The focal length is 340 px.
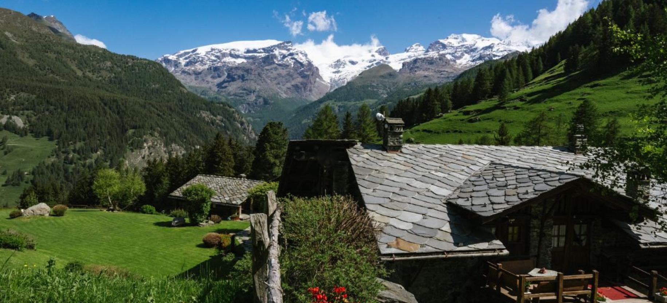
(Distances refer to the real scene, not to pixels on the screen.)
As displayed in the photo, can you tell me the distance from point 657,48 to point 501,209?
5652 millimetres

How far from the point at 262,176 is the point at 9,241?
156ft

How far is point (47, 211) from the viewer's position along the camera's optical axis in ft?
142

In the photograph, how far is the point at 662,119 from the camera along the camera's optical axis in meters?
8.79

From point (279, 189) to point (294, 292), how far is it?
10899 millimetres

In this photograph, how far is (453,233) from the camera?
10664 millimetres

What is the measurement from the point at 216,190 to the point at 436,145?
41.5 meters

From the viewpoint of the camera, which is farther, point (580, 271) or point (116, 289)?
point (580, 271)

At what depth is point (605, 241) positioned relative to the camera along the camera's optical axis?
12695mm

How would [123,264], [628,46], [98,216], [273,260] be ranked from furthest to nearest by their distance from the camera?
1. [98,216]
2. [123,264]
3. [628,46]
4. [273,260]

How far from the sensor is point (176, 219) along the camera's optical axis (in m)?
40.4

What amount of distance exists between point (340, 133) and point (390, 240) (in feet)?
220

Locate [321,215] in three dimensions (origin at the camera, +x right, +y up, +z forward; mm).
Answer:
(-328, -1695, 8938)

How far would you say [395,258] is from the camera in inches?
371

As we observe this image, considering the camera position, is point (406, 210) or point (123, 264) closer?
point (406, 210)

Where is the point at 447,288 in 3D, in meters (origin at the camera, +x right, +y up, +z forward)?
(3.57, -4.29, 10.55)

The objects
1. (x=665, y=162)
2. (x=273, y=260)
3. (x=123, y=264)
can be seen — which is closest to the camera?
(x=273, y=260)

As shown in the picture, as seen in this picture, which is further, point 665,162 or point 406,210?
point 406,210

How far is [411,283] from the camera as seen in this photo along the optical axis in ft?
33.2

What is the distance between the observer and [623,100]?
76.5 metres

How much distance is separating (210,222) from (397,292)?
38073mm

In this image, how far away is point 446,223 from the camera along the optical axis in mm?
11008

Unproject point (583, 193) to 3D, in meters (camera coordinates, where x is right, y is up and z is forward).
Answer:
(8.34, -1.41, 11.26)
